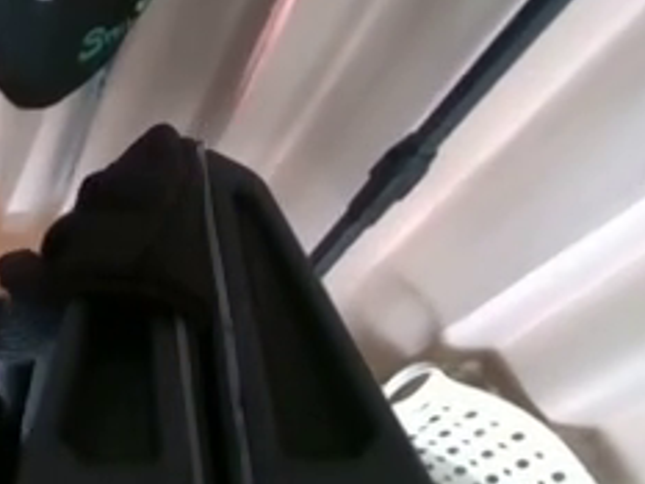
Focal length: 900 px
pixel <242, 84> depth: 105.9 cm
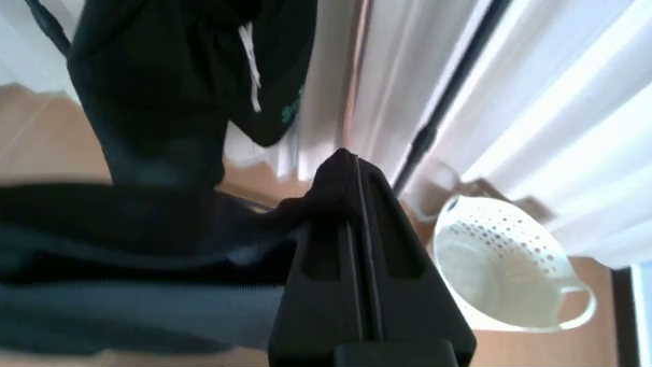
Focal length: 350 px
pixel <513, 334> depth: 126.9 cm
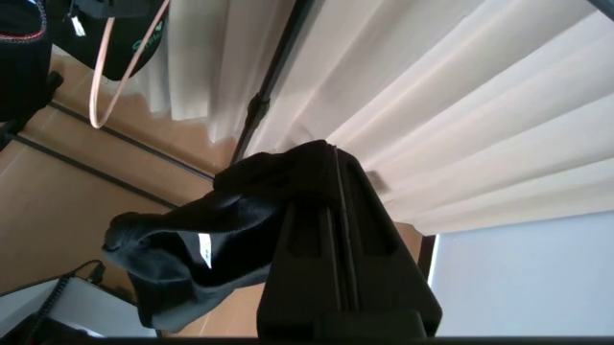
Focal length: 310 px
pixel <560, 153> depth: 77.4 cm
